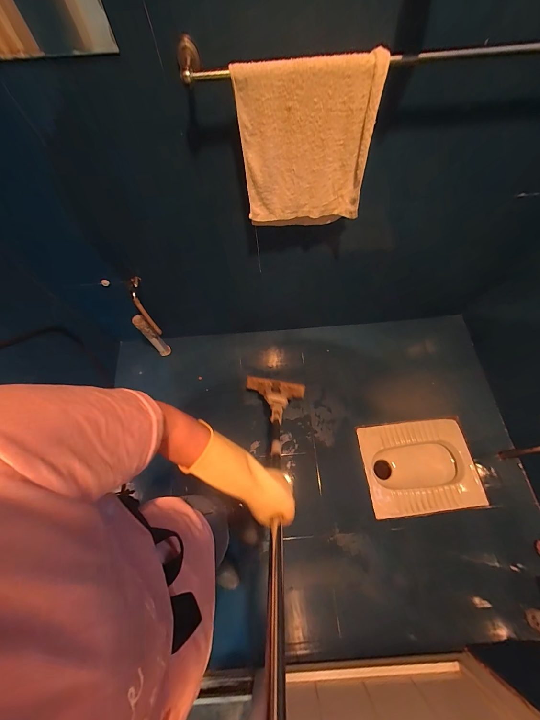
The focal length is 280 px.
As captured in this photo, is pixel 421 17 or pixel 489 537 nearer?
pixel 421 17

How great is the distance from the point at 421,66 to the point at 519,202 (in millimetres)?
668

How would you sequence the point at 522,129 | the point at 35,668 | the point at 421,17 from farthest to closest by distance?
the point at 522,129
the point at 421,17
the point at 35,668

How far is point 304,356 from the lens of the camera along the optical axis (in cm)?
152.9

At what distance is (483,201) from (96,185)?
1.25 metres

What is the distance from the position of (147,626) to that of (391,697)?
46.48 inches

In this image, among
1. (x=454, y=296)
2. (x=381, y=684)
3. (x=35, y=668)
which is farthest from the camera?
(x=454, y=296)

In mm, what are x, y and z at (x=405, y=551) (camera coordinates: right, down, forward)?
(813, 1149, 1703)

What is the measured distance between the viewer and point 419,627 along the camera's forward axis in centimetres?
127.4

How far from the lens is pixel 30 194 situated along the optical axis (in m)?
0.90

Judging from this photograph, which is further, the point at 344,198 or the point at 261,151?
the point at 344,198

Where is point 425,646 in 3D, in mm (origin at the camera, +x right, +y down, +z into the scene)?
(600, 1105, 1095)

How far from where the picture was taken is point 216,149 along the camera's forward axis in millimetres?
719

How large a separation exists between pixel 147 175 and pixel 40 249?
2.103 ft

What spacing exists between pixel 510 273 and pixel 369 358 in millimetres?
700

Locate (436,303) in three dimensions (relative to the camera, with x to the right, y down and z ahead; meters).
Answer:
(0.859, -0.293, 1.463)

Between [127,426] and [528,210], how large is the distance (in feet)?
4.52

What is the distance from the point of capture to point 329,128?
60.6 centimetres

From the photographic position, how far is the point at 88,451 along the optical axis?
21.7cm

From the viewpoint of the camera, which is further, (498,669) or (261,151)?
(498,669)

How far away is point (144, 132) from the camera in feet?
2.10

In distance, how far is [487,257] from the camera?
1.19 meters

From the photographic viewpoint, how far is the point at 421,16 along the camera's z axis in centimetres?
52.0
